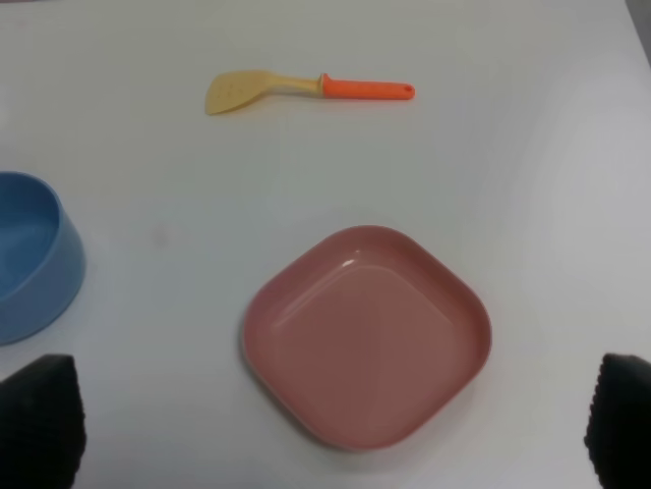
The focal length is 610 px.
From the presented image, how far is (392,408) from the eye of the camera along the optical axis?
36.9cm

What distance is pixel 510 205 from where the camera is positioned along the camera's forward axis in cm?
45.4

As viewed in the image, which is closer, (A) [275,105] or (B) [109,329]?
(B) [109,329]

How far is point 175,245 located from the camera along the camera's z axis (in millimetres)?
453

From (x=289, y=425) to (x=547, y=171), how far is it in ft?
0.888

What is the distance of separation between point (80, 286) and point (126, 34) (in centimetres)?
28.4

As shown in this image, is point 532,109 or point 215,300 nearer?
point 215,300

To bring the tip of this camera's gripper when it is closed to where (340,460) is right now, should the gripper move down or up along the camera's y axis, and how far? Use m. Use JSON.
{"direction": "down", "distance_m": 0.092}

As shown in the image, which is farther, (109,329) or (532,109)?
(532,109)

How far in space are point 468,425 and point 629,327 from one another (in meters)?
0.124

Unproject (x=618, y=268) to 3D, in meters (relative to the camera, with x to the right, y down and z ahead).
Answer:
(0.199, 0.013, 0.417)

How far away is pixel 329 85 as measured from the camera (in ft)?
1.685

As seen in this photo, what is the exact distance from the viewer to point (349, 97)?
0.520 meters

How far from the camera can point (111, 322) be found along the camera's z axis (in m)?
0.420

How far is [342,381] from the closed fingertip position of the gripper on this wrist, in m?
0.266

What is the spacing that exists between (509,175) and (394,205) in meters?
0.092

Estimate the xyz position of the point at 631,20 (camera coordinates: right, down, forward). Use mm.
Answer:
(280, -207, 562)

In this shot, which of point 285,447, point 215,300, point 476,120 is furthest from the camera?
point 476,120

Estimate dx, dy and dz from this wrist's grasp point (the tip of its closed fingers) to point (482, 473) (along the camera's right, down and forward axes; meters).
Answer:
(0.085, 0.095, 0.227)

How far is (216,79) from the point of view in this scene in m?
0.543

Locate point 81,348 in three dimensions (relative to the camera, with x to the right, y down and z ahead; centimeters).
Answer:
(-16.0, 6.7, 41.0)

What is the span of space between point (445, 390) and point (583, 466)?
0.276ft

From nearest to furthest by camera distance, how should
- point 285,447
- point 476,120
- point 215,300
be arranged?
point 285,447
point 215,300
point 476,120

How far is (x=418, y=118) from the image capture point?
0.509 metres

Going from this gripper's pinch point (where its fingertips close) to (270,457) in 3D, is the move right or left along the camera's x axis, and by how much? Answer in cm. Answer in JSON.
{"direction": "left", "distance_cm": 3.6}

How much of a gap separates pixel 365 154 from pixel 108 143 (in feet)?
0.706

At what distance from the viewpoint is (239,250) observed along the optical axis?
44.6cm
